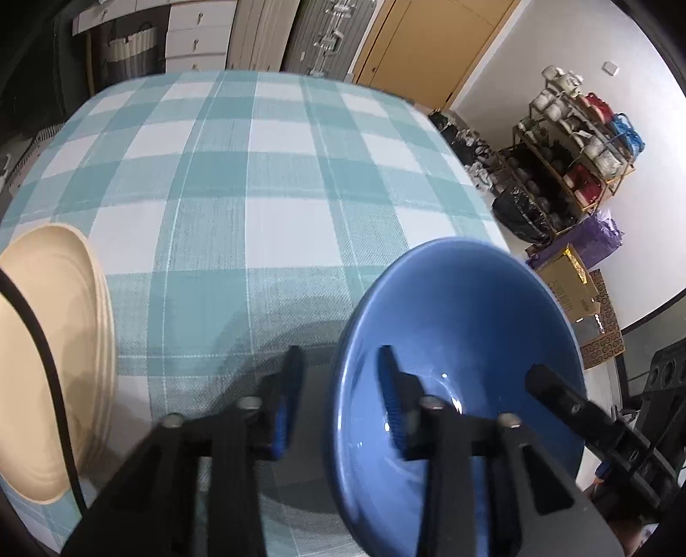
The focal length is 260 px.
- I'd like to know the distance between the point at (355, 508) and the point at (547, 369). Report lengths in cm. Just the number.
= 13.2
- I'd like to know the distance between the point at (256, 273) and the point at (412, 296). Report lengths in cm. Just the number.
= 11.4
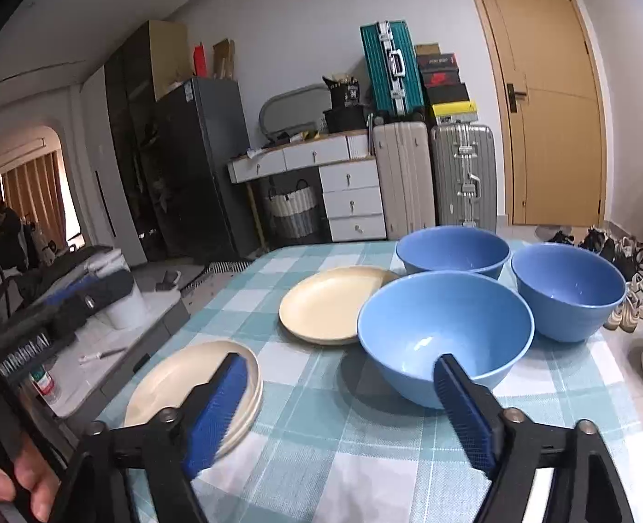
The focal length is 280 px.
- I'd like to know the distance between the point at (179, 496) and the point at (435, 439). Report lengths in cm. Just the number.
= 23.7
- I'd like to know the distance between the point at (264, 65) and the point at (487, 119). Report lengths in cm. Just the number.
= 168.8
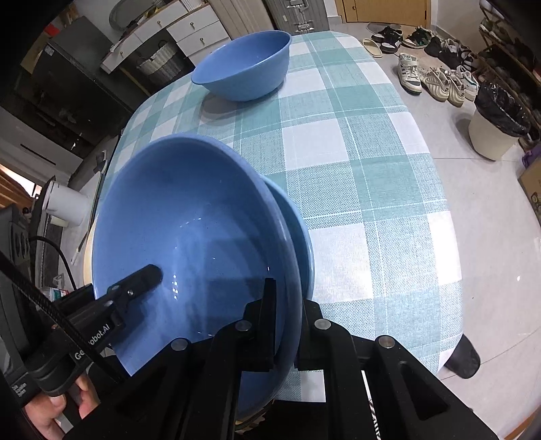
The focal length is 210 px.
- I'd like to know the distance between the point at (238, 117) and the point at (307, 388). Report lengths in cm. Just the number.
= 38.1
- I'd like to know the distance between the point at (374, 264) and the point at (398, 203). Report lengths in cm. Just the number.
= 7.1
